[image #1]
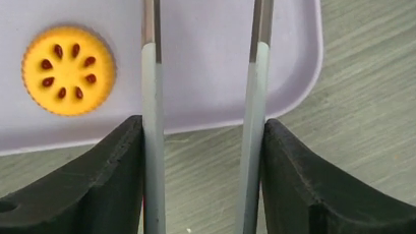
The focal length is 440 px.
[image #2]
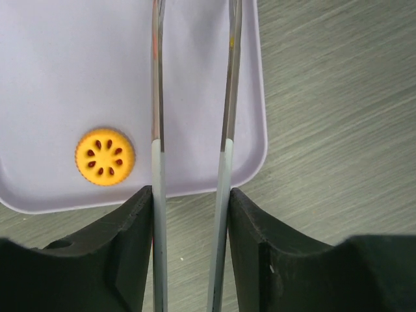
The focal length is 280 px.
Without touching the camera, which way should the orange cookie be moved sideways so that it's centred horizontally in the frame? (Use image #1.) right
